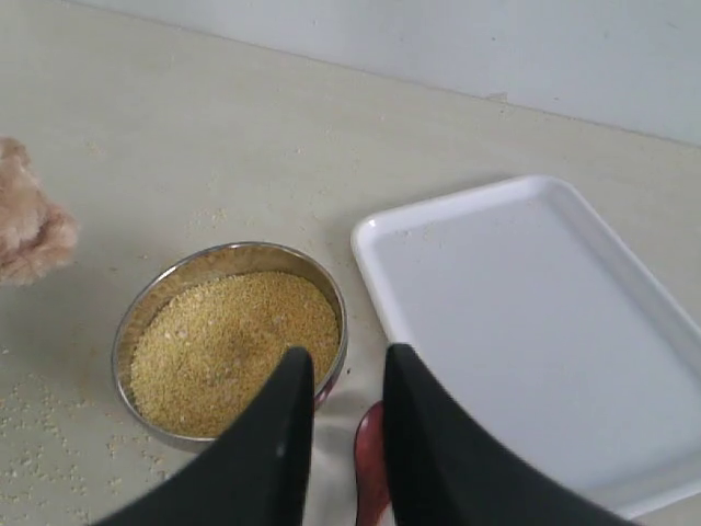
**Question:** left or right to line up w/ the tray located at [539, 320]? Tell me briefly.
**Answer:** Should be right.

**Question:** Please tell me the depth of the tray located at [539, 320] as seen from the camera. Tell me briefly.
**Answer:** It's about 393 millimetres away.

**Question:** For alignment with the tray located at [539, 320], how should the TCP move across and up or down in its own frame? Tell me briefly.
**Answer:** You'd move 142 millimetres right and 120 millimetres down.

